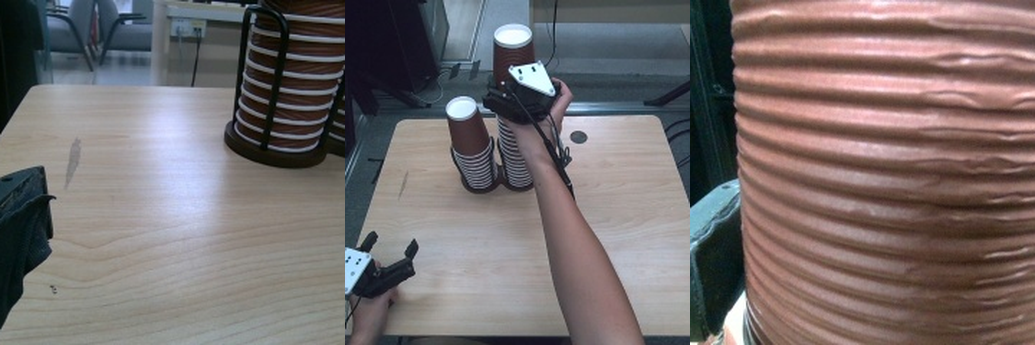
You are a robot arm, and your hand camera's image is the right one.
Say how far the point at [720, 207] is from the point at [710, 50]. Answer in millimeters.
1229 millimeters

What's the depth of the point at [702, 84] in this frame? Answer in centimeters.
110.7 centimeters

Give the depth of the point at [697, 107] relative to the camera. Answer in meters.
1.158 meters

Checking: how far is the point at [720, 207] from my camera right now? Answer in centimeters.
7.6 centimeters

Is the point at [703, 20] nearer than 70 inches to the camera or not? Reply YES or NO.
YES

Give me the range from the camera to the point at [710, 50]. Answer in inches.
43.7 inches

